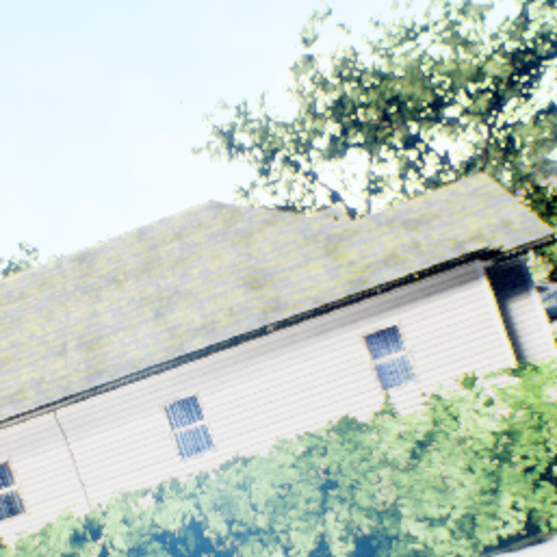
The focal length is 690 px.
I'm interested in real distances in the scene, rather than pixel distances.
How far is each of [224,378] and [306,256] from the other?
13.0ft

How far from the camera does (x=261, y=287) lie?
702 inches

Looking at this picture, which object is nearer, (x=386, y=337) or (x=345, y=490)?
(x=345, y=490)

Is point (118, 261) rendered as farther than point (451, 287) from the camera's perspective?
Yes

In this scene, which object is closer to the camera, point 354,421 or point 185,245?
point 354,421

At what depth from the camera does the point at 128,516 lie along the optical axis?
7292 mm

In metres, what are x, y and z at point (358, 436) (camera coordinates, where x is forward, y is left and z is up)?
(7.41, -0.81, -1.71)

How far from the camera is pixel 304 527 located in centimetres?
724

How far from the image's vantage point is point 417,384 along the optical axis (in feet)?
55.3

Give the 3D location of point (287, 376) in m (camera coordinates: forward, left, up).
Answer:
(16.68, -0.12, -2.40)

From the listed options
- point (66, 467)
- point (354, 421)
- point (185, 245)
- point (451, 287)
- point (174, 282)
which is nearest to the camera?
point (354, 421)

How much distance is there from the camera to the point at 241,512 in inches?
286

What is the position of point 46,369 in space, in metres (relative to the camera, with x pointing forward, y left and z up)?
(17.12, 6.03, -2.35)

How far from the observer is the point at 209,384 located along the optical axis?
16.5m

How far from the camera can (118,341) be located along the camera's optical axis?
57.1 feet

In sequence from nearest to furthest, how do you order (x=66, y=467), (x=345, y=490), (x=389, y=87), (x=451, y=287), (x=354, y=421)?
(x=345, y=490) < (x=354, y=421) < (x=66, y=467) < (x=451, y=287) < (x=389, y=87)

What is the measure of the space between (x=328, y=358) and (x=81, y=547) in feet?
33.5

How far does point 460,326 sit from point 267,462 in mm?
10392

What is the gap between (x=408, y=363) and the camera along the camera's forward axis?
17.2 metres

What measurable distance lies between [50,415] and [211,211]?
8360 millimetres

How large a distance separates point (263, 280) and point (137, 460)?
555cm

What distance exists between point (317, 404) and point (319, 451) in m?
8.71

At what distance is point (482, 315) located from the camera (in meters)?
17.1
